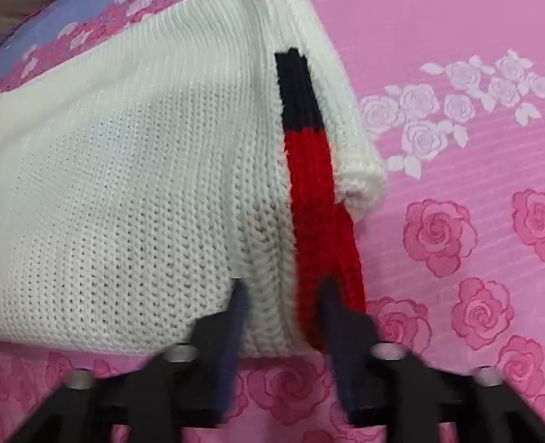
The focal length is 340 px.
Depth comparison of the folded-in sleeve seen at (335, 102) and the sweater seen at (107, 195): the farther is the sweater.
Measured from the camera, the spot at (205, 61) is 7.0 inches away.
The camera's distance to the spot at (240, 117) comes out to 5.8 inches.
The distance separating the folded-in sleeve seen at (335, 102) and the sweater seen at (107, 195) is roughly 4.7 inches.
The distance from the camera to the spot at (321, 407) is 5.0 inches.
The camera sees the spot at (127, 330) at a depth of 5.1 inches.
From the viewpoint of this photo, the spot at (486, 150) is 5.9 inches away.
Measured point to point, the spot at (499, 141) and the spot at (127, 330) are 8.2 inches apart.
